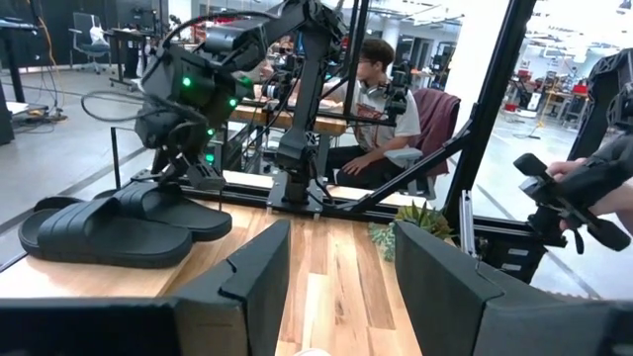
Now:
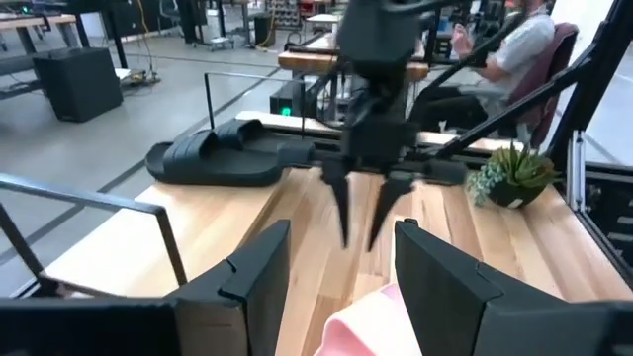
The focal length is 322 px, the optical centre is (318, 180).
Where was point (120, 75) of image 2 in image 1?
[13, 109]
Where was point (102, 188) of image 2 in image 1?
out of view
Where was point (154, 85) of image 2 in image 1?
[58, 122]
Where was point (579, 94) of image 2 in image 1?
[464, 158]
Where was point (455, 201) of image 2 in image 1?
[367, 257]
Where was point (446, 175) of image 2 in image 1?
moved
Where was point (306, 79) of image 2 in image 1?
[230, 127]
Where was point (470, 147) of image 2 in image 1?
[381, 203]
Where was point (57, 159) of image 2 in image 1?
out of view
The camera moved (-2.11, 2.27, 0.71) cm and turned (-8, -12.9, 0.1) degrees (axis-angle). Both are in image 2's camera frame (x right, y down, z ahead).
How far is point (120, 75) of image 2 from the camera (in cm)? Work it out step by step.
In image 1: (13, 109)
Lens distortion: small
With the camera's turn undone = (13, 109) rotated by (8, 12.9, -0.1) degrees = (120, 76)
Disparity in y = 76 - 75 = 1 px, too small to triangulate
Depth ~ 381.5 cm
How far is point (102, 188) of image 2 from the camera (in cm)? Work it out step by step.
In image 1: out of view, so can't triangulate
Depth ~ 221.2 cm
